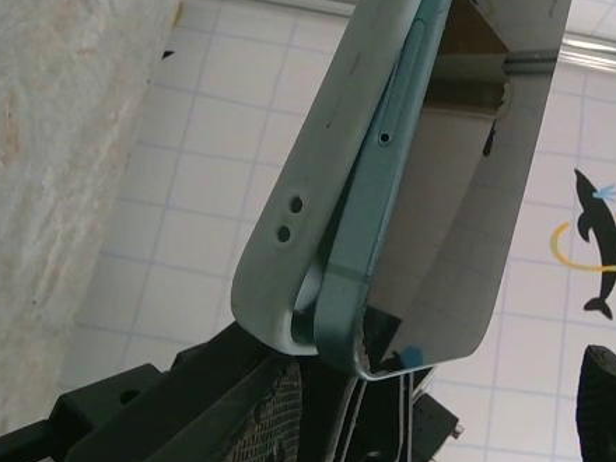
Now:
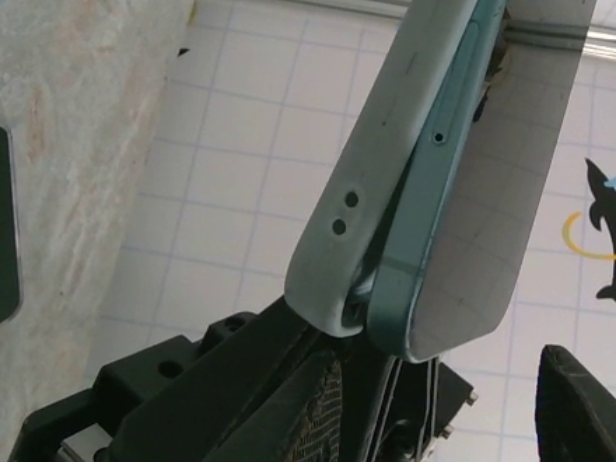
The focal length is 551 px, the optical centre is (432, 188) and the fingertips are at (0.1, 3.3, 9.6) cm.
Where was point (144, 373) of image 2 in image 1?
[105, 402]
